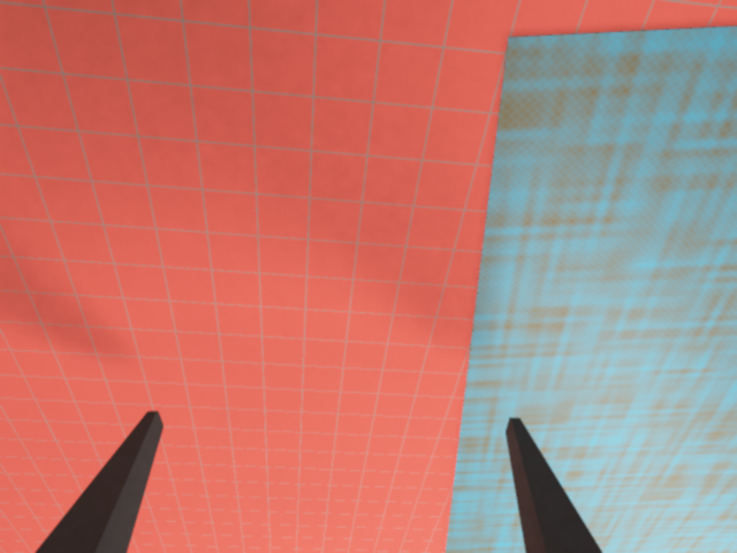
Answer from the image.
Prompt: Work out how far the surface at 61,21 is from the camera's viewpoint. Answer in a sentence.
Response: The surface at 61,21 sits about 78mm away.

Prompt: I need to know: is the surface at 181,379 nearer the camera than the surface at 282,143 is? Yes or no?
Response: No.

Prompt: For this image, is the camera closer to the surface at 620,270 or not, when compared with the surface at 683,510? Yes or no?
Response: Yes.

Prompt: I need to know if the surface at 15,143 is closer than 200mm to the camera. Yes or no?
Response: Yes.

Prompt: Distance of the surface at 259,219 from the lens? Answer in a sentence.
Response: It's about 102mm away.

